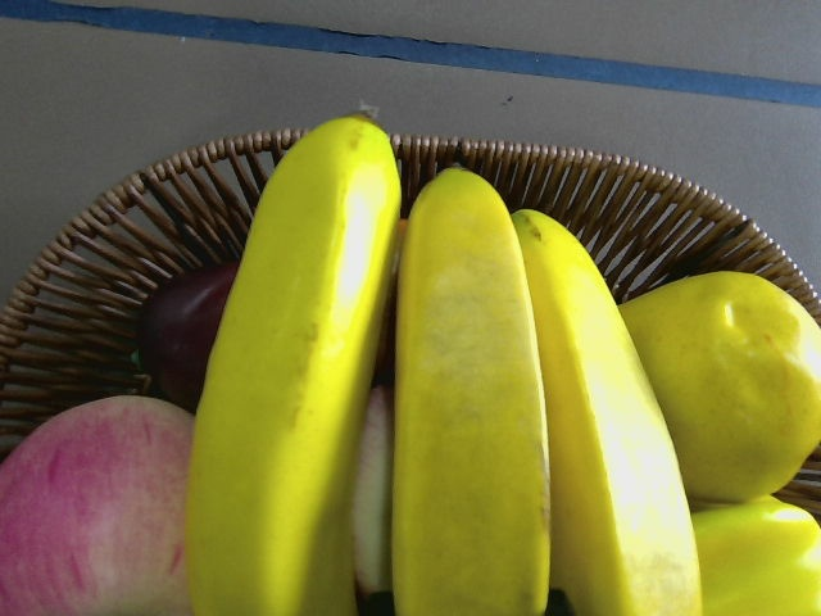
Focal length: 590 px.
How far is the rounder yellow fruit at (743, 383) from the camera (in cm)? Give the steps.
Actual size ≈ 7.0 cm
Opposite edges: (704, 274), (781, 487)
Size in pixels = √((781 - 704)² + (487 - 274)²) = 226 px
Depth = focal length × actual size / size in pixels = 590 × 7.0 / 226 = 18.3 cm
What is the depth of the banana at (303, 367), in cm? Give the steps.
Actual size ≈ 4.1 cm
Opposite edges: (210, 357), (371, 375)
Size in pixels = √((371 - 210)² + (375 - 357)²) = 162 px
Depth = focal length × actual size / size in pixels = 590 × 4.1 / 162 = 14.9 cm
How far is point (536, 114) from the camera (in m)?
0.254
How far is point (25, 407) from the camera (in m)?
0.207
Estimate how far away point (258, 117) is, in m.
0.248
